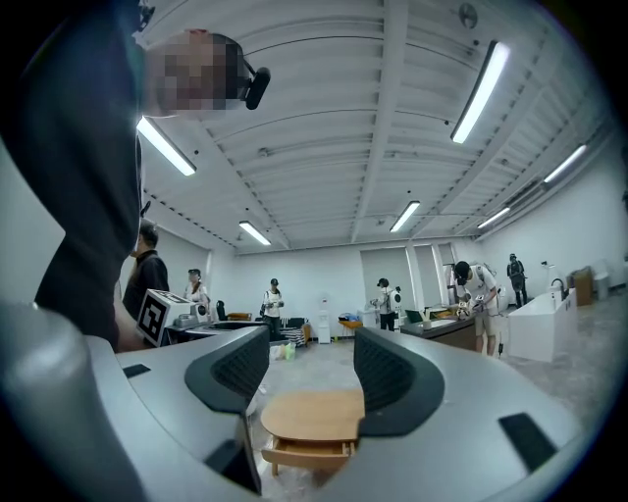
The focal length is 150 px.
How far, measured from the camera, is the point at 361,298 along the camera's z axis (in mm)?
3870

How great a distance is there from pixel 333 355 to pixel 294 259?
2.768 meters

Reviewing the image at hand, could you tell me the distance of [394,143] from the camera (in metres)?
1.437

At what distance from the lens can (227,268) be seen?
419.5 centimetres

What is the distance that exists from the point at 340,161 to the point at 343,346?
11.973 ft

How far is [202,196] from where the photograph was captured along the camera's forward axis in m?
2.164

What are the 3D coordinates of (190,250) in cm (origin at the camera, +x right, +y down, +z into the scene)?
(-296.5, -12.4, 308.8)

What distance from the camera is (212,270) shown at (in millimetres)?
3628

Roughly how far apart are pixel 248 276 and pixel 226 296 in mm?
933

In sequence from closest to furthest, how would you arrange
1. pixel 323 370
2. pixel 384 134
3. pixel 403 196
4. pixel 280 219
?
pixel 384 134 < pixel 323 370 < pixel 403 196 < pixel 280 219

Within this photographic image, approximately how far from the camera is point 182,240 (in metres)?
2.831

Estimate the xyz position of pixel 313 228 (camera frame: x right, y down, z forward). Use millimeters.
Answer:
(77, -666, 3670)

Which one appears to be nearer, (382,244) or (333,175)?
(333,175)

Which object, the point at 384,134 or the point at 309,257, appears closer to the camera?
the point at 384,134

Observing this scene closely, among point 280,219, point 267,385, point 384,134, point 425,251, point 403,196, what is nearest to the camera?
point 384,134

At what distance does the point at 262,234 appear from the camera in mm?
3062

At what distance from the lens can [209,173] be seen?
1.725 meters

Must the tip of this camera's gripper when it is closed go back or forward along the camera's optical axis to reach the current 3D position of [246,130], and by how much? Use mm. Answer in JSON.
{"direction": "forward", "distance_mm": 1148}

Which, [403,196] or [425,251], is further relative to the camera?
[425,251]

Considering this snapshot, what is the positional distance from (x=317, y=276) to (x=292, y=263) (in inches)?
33.24

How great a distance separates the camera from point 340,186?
2.255 metres

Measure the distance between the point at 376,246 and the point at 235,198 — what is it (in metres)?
3.915

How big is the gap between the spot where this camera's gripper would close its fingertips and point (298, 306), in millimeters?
4159

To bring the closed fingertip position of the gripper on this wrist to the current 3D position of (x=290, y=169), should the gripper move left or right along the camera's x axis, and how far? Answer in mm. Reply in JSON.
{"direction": "left", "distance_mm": 262}

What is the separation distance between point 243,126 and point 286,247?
317.0 cm

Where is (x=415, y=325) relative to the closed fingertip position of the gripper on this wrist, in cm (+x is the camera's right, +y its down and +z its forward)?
(125.4, 77.4, 133.7)

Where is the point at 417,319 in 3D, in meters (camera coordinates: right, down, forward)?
(2.561, 1.526, 2.925)
